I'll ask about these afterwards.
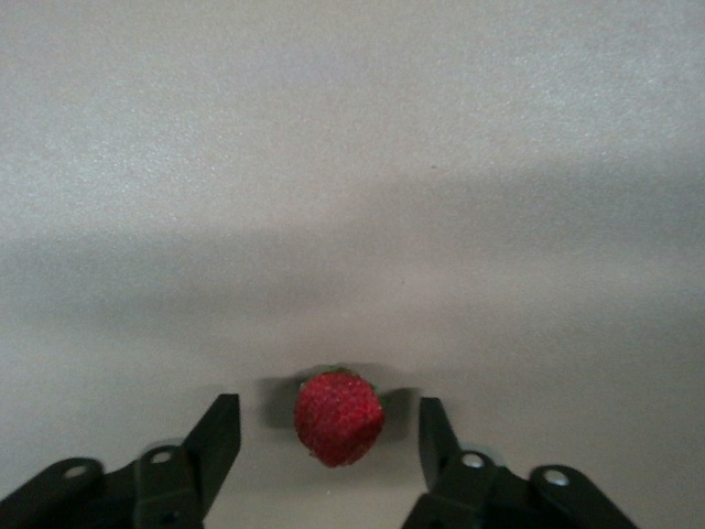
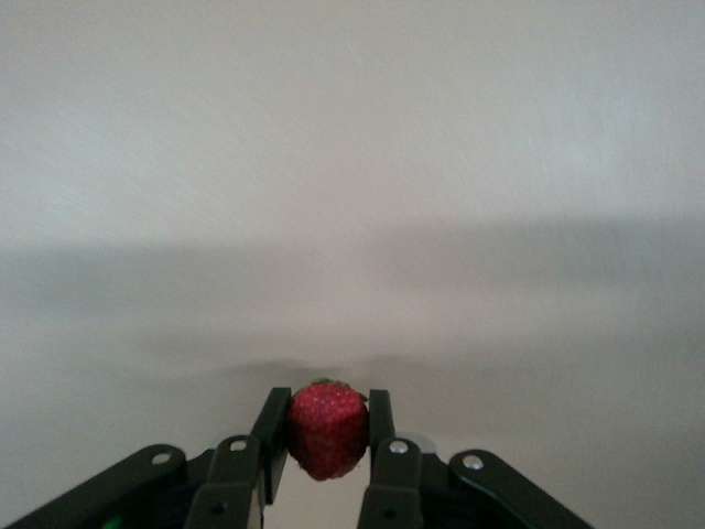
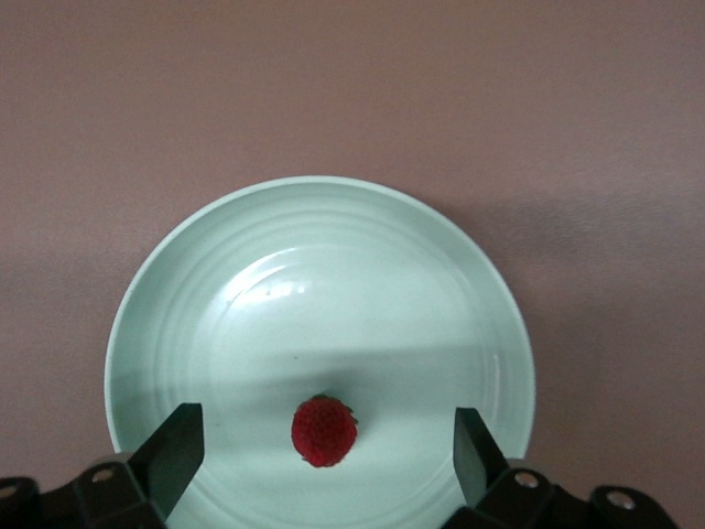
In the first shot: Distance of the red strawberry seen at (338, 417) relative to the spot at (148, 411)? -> 83 millimeters.
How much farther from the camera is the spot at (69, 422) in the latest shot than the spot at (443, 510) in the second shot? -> 122 millimeters.
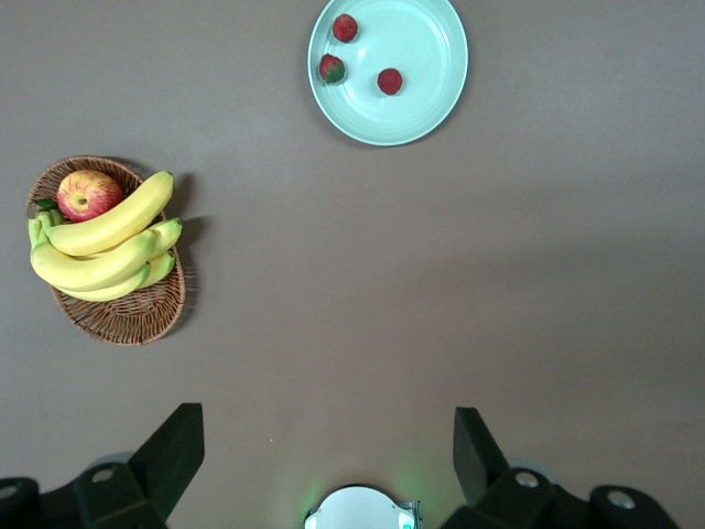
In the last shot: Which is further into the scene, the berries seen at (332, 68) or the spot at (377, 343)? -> The spot at (377, 343).
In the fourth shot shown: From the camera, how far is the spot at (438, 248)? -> 611 millimeters.
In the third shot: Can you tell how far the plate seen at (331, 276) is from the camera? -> 215 millimeters.
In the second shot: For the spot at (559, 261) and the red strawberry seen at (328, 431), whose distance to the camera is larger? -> The spot at (559, 261).
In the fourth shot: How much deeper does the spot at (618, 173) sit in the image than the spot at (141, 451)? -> 456 millimeters.
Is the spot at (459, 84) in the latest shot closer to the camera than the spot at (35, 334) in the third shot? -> No.
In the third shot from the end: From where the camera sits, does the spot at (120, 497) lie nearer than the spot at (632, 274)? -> Yes.
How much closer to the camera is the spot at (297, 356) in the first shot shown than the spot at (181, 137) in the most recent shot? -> 429 millimeters.
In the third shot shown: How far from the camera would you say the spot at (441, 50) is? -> 214 millimeters.
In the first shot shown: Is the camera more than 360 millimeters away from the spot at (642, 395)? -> No.
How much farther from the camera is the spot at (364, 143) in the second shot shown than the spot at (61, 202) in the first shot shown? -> 33 millimeters.
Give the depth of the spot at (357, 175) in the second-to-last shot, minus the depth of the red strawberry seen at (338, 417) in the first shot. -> 82 millimeters.
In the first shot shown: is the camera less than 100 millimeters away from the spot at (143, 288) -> No.
